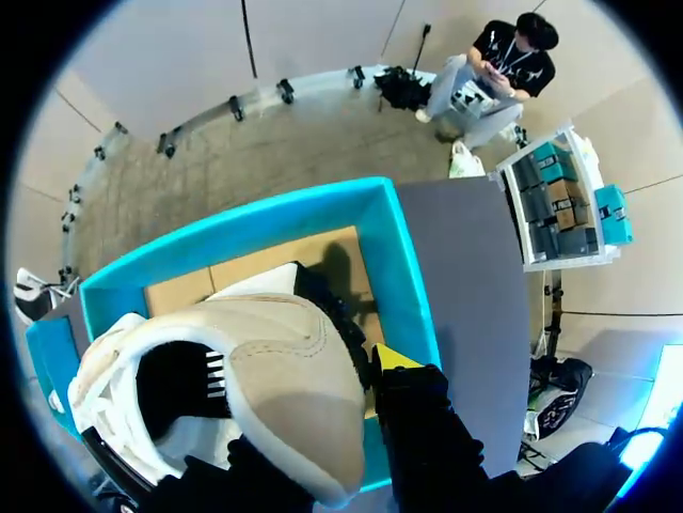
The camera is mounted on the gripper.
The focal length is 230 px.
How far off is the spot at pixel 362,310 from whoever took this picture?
Roughly 29.6cm
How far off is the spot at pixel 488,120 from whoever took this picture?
Roughly 92.3cm
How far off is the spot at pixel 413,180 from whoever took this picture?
Roughly 118.4cm
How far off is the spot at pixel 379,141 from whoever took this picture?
Roughly 117.1cm
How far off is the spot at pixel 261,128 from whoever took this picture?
Roughly 105.2cm
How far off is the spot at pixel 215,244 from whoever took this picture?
Roughly 18.6cm
